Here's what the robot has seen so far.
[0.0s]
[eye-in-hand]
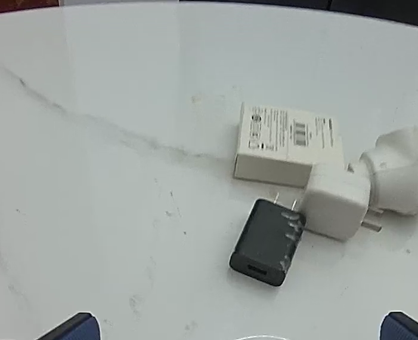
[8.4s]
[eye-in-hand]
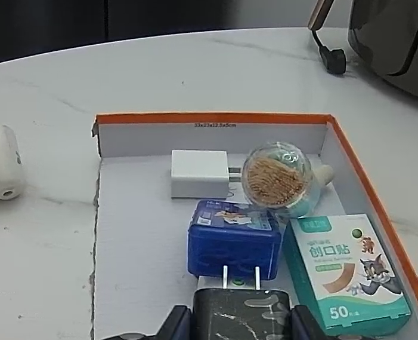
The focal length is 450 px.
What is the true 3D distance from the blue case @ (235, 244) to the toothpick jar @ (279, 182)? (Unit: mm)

About 54 millimetres

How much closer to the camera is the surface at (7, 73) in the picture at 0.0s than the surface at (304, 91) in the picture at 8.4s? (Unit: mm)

169 millimetres

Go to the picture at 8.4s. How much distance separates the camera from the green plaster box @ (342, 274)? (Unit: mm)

About 295 millimetres

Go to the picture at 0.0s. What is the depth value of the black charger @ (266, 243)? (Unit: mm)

About 255 millimetres

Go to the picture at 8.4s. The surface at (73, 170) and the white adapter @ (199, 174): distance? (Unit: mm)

About 124 millimetres

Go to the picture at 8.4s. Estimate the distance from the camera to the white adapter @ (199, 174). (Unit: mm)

About 369 millimetres

